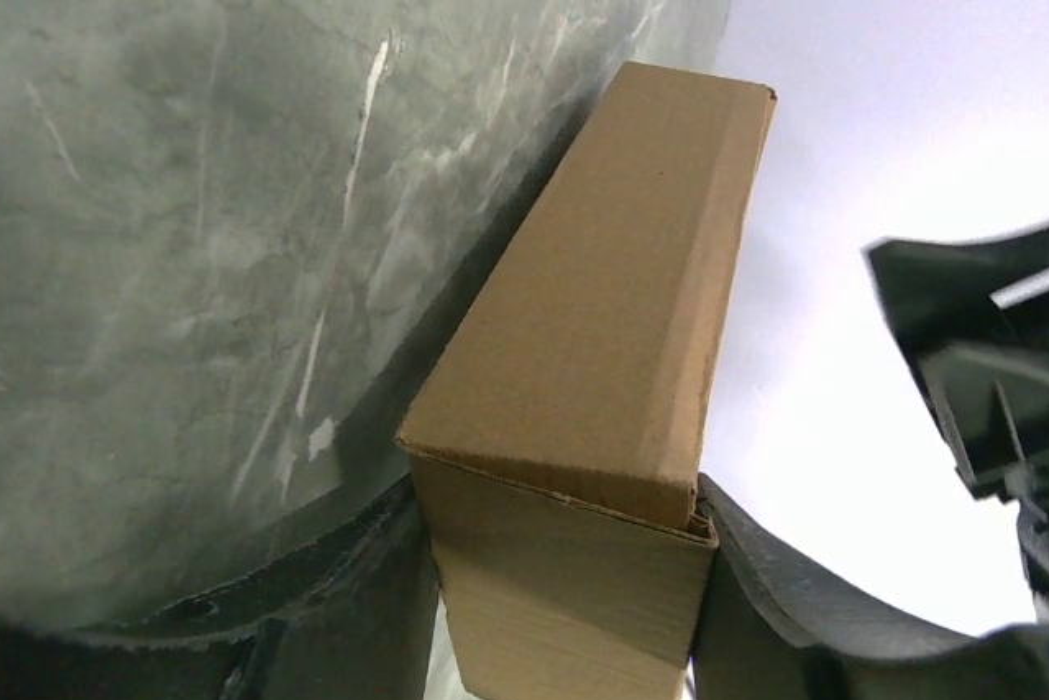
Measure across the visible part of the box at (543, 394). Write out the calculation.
Physical span ≈ 4.9 cm
Edges: (428, 379), (704, 417)
Apparent span = √((704 - 428)² + (417 - 379)²) = 279 px
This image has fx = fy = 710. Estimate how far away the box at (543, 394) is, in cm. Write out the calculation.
Distance from the camera = focal length · physical span / apparent span = 710 · 4.9 / 279 = 12.5 cm
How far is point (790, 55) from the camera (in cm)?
70.3
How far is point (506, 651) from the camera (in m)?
0.158
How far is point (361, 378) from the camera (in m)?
0.128
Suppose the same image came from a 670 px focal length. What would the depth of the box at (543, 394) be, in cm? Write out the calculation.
Distance from the camera = focal length · physical span / apparent span = 670 · 4.9 / 279 = 11.8 cm
